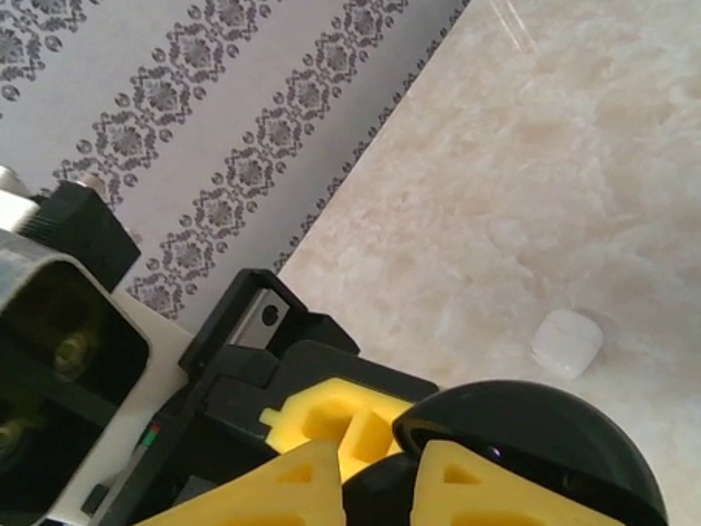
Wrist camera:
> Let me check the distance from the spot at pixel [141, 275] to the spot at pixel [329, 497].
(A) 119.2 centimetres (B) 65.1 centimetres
(B)
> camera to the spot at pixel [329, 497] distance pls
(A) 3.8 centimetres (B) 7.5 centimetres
(B)
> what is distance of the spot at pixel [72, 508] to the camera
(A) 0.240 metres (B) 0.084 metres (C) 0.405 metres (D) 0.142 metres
(D)
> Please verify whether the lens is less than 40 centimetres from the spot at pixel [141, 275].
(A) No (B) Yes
(A)
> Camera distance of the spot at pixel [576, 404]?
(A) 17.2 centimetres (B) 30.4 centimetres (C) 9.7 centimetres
(C)
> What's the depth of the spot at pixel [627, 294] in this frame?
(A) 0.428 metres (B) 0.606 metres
(A)
